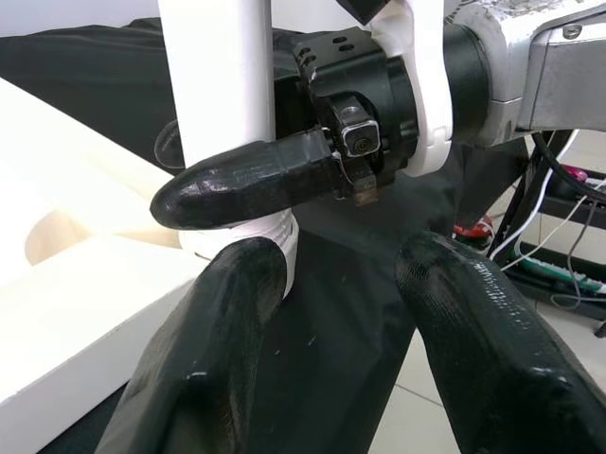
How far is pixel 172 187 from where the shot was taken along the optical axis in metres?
0.132

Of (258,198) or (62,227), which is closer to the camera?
(258,198)

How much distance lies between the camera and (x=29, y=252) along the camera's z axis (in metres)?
0.170

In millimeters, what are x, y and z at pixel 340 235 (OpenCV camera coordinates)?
(19, 9, 244)

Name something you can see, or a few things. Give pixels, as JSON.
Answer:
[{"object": "collar", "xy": [276, 236]}]

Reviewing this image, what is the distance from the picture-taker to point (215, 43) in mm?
126

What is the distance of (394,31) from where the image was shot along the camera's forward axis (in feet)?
0.418

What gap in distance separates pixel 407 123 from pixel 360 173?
2.4 cm

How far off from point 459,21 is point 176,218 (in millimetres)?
128

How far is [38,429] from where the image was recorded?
0.132 m

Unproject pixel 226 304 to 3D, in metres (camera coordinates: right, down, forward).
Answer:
(-0.014, 0.014, 0.067)

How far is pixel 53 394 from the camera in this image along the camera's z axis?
0.429 ft

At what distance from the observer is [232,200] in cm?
12.7

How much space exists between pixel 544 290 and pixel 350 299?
93.2 centimetres

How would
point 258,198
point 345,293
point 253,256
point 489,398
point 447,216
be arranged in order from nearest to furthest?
1. point 489,398
2. point 253,256
3. point 258,198
4. point 345,293
5. point 447,216

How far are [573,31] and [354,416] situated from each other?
166mm

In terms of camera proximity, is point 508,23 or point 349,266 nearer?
point 508,23

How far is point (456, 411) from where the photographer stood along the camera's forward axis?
0.072 metres
